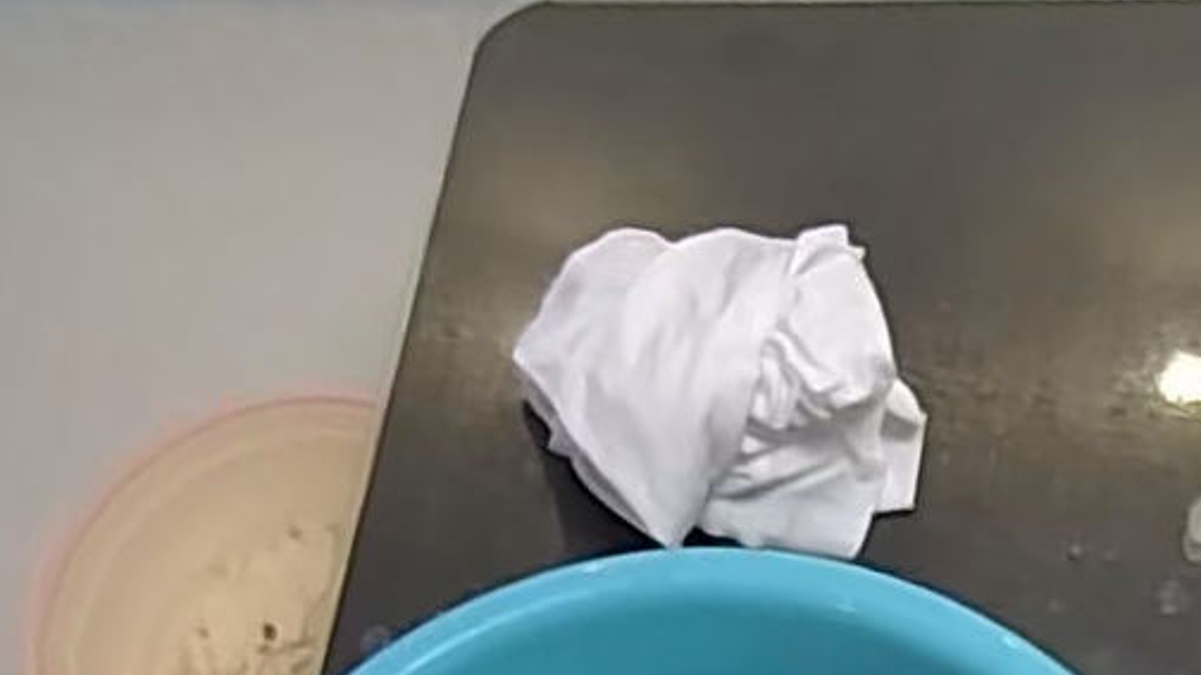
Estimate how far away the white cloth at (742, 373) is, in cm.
68.4
